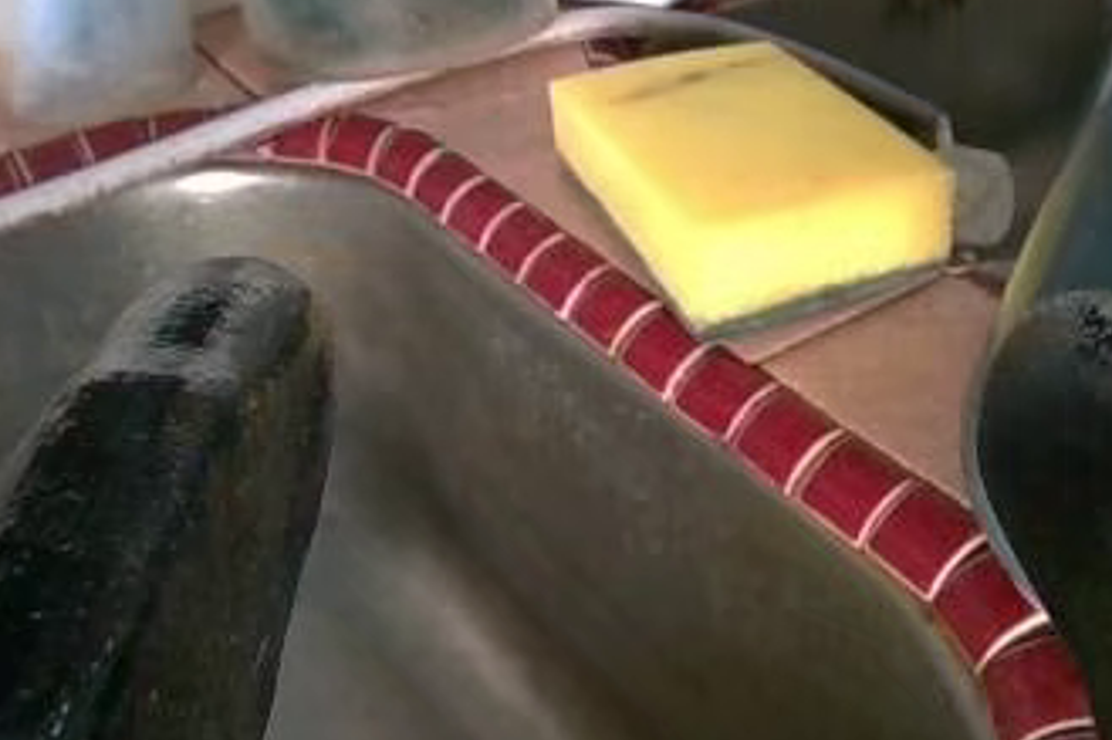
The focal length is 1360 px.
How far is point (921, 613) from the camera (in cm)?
25.3
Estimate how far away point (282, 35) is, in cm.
40.4
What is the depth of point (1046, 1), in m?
0.64
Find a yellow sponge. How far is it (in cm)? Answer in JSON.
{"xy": [762, 187], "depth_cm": 31.6}
